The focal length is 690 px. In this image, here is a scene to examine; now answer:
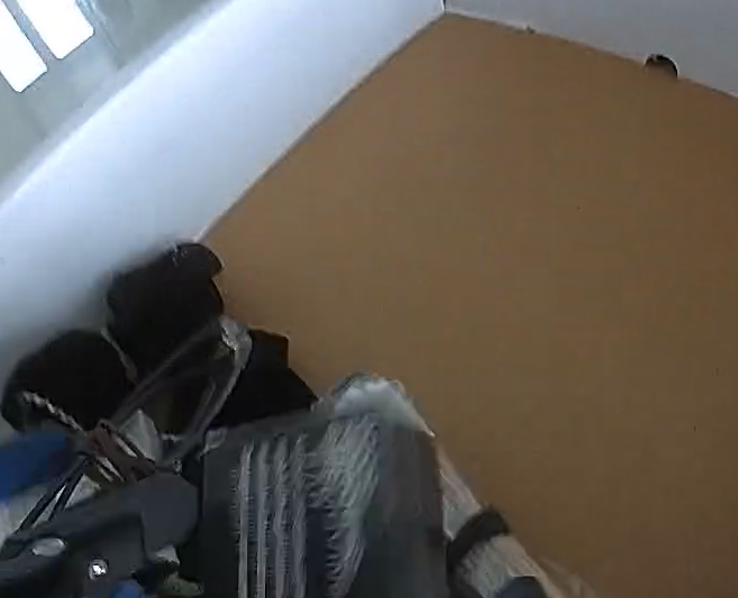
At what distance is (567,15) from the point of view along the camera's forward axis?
35.7cm

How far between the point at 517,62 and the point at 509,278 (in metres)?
0.154

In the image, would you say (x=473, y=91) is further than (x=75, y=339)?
Yes

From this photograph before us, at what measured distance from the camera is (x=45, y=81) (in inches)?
70.08

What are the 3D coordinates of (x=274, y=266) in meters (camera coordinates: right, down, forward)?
(-0.043, -0.015, 0.316)

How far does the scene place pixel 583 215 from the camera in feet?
0.955

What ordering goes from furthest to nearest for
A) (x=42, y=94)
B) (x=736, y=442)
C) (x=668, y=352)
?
(x=42, y=94) → (x=668, y=352) → (x=736, y=442)

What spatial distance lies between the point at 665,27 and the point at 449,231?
6.58 inches

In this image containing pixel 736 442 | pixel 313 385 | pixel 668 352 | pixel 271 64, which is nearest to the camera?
pixel 736 442

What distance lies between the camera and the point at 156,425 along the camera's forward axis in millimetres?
243

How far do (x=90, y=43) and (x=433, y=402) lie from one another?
1.956 m

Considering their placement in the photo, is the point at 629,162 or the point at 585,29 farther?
the point at 585,29

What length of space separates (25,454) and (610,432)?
19.1 cm

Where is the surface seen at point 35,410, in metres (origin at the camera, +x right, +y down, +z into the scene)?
(-0.130, 0.040, 0.246)

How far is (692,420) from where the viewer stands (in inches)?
8.81

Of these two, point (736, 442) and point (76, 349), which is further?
point (76, 349)

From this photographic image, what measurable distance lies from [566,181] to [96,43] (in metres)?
1.890

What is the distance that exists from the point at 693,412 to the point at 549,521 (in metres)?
0.066

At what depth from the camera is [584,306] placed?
0.865 ft

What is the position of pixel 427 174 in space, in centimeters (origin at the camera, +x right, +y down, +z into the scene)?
(2.8, -6.0, 32.8)

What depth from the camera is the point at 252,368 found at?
0.853ft

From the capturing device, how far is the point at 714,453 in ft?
0.699

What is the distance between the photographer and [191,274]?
0.289 m
